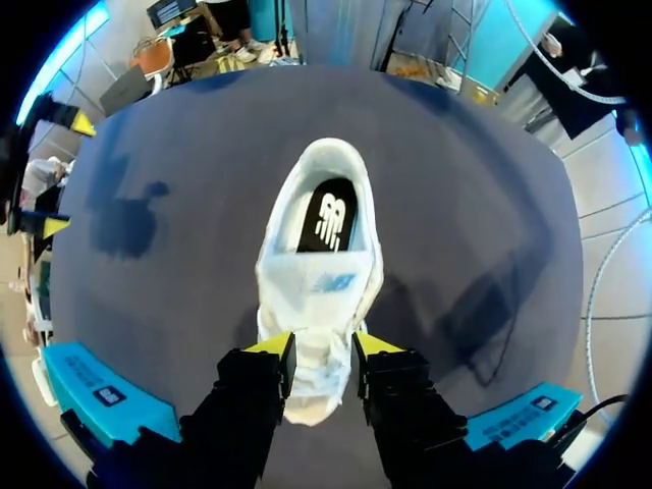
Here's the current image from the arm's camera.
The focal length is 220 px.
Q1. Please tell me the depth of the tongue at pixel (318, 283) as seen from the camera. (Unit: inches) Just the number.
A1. 6.2

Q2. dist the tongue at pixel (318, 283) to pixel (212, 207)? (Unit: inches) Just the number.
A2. 8.0

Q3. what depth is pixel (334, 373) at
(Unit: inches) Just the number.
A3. 5.4

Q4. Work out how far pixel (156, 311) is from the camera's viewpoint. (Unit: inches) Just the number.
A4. 9.4

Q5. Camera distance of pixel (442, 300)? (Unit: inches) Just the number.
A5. 9.9

